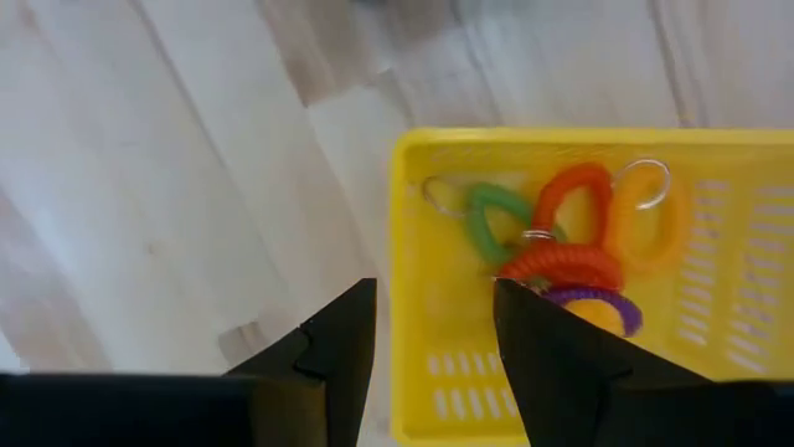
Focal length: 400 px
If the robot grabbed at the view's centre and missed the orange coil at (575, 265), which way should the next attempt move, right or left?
right
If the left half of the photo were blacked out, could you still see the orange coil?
yes
